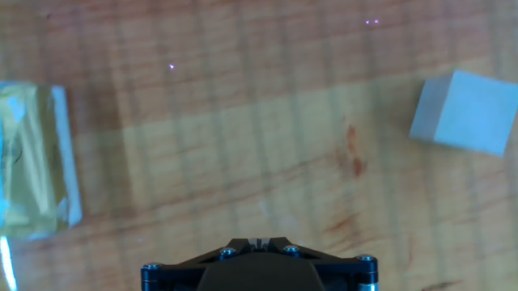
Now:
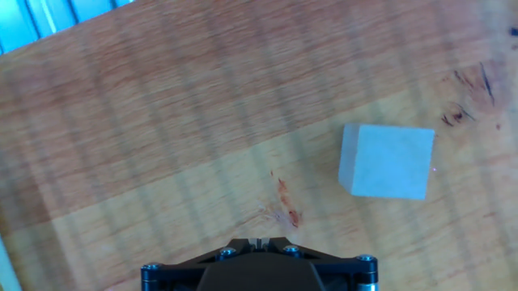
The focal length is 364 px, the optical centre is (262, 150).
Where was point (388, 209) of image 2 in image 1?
[452, 172]
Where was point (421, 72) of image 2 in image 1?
[506, 42]
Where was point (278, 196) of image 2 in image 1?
[346, 143]
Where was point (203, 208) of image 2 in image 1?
[271, 142]
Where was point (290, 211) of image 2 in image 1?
[355, 159]
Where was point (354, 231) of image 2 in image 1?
[415, 188]
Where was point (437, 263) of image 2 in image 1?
[490, 232]
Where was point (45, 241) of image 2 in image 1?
[112, 148]
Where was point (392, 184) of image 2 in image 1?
[475, 134]
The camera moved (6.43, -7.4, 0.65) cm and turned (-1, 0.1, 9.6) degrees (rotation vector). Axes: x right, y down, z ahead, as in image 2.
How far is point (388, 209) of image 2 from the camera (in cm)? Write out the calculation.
Same point in image 1: (452, 172)
Lens distortion: small
With the camera's turn undone = (452, 172) rotated by (1, -0.1, -9.6) degrees = (452, 134)
Shift in y = 134 - 209 = -75 px
Pixels from centre = 134 - 150 = -16 px
Depth = (focal length * move down - pixels from centre * move ahead) / shift = (364 * (-7.4) - (-16) * 0.65) / (-75) = (-2693.6 - (-10.4)) / (-75) = -2683.2 / (-75) = 35.8 cm
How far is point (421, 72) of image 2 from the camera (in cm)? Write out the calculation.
Same point in image 1: (506, 42)
Lens distortion: small
With the camera's turn undone = (506, 42) rotated by (1, -0.1, -9.6) degrees = (485, -4)
Shift in y = -4 - 72 = -76 px
Pixels from centre = -4 - 150 = -154 px
Depth = (focal length * move down - pixels from centre * move ahead) / shift = (364 * (-7.4) - (-154) * 0.65) / (-76) = (-2693.6 - (-100.1)) / (-76) = -2593.5 / (-76) = 34.1 cm
